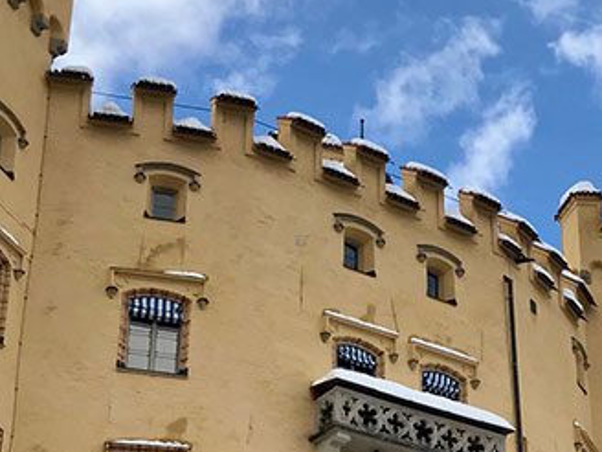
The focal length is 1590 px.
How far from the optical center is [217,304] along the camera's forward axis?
1193 inches

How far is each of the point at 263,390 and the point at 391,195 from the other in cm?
621

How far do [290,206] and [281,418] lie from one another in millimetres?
4702

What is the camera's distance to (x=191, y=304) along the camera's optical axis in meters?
30.1

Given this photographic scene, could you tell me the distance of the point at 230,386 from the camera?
2943 cm

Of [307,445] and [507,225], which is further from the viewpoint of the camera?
[507,225]

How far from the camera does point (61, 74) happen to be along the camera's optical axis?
31690 millimetres

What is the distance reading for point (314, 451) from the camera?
2972 centimetres

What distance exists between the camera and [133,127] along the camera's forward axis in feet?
104

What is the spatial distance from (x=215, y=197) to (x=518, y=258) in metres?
8.28

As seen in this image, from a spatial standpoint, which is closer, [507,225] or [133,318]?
[133,318]

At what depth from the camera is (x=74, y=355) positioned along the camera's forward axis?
94.7ft

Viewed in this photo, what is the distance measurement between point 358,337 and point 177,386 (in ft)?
14.2

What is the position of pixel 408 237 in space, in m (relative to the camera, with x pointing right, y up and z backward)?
(2.28, -0.25, -34.01)

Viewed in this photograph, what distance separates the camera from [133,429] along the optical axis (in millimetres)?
28453

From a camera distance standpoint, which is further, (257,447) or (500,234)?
(500,234)

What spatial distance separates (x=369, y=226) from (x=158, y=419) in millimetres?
6935

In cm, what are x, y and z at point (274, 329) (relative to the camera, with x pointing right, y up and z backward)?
(-50, -198, -3056)

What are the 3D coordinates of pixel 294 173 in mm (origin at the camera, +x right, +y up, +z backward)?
(-113, 1048, -32624)

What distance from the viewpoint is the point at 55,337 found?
2898 centimetres

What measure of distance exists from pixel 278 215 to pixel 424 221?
3973 mm
